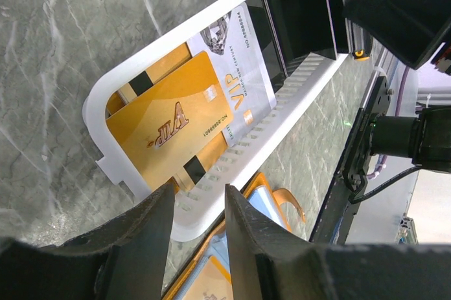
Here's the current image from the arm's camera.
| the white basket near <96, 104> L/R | Left. |
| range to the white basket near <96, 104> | 0.128 metres. |
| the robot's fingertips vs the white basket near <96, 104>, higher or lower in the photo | Lower. |
